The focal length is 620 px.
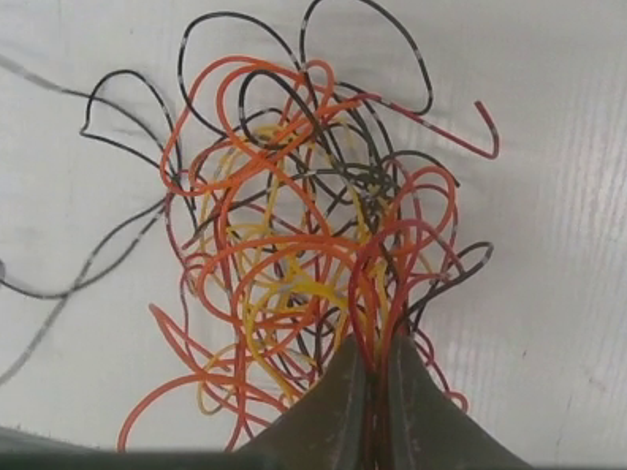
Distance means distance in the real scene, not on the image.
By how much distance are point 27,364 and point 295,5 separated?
21.1 cm

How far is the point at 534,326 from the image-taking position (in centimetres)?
23.3

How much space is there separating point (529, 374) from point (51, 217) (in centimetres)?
22.1

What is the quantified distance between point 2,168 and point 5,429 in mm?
132

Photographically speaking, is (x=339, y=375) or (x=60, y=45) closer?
(x=339, y=375)

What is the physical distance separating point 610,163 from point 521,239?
0.042 m

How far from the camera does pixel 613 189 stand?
0.218 meters

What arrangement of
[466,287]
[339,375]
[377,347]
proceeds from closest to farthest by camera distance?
[339,375]
[377,347]
[466,287]

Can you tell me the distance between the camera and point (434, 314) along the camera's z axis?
0.245 metres

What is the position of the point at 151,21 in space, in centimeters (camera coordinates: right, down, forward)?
(-6.5, -8.6, 26.5)

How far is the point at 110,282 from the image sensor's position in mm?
289

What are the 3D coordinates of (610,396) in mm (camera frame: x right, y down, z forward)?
(117, 63, 228)

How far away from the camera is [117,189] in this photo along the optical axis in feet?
0.922

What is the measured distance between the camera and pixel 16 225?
0.985 ft

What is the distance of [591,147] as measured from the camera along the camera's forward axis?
21.9 centimetres

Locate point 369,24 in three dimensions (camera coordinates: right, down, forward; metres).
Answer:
(0.022, -0.079, 0.238)

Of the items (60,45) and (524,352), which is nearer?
(524,352)

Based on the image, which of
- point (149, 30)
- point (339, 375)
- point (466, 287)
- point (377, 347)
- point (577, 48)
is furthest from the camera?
point (149, 30)

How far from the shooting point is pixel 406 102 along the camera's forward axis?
0.779 feet

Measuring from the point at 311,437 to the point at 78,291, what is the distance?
0.777 feet

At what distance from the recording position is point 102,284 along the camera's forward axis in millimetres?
291

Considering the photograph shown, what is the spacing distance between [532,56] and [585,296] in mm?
92

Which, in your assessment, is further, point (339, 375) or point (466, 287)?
point (466, 287)
